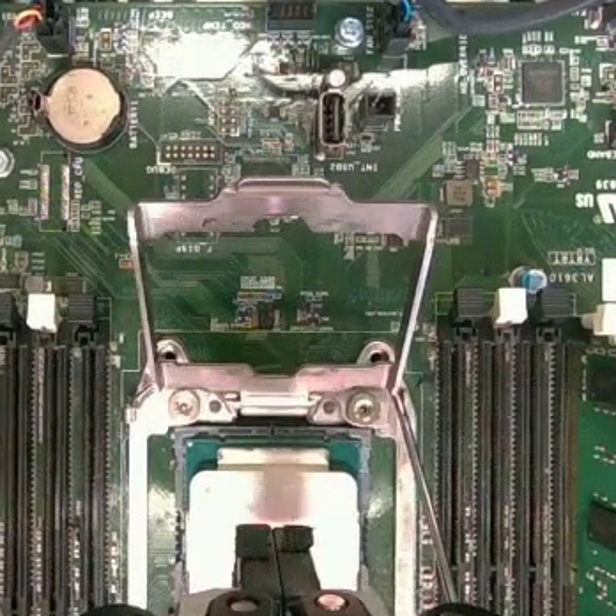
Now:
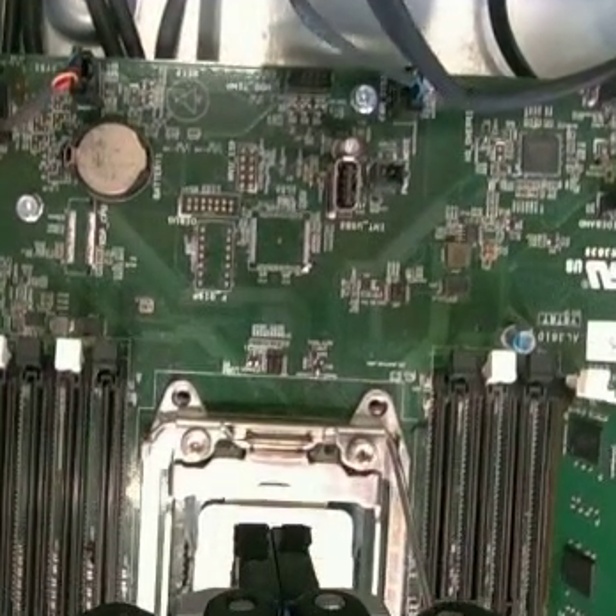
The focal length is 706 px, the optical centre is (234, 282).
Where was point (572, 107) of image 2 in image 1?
[574, 31]
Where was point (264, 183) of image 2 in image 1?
[247, 126]
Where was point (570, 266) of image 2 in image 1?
[581, 200]
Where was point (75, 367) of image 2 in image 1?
[50, 325]
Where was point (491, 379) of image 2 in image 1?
[499, 320]
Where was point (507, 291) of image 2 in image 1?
[513, 230]
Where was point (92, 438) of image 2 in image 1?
[74, 405]
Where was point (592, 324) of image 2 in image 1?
[607, 262]
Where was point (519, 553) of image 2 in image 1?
[540, 512]
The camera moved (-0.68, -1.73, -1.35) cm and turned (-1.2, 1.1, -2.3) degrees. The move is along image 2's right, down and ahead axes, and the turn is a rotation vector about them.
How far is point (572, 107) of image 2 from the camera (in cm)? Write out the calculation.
Match in image 1: (574, 31)
Lens distortion: small
Corrected for the turn = (574, 31) rotated by (1.2, -1.1, 2.3) degrees = (570, 30)
Shift in y = 30 - 107 = -77 px
Pixels from centre = 30 - 282 = -252 px
Depth = (focal length * move down - pixels from centre * move ahead) / shift = (706 * (-1.73) - (-252) * (-1.35)) / (-77) = (-1221.38 - 340.2) / (-77) = -1561.58 / (-77) = 20.3 cm
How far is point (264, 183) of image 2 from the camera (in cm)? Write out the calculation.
Match in image 1: (247, 126)
Lens distortion: small
Corrected for the turn = (247, 126) rotated by (1.2, -1.1, 2.3) degrees = (240, 111)
Shift in y = 111 - 183 = -72 px
Pixels from centre = 111 - 282 = -171 px
Depth = (focal length * move down - pixels from centre * move ahead) / shift = (706 * (-1.73) - (-171) * (-1.35)) / (-72) = (-1221.38 - 230.85) / (-72) = -1452.23 / (-72) = 20.2 cm
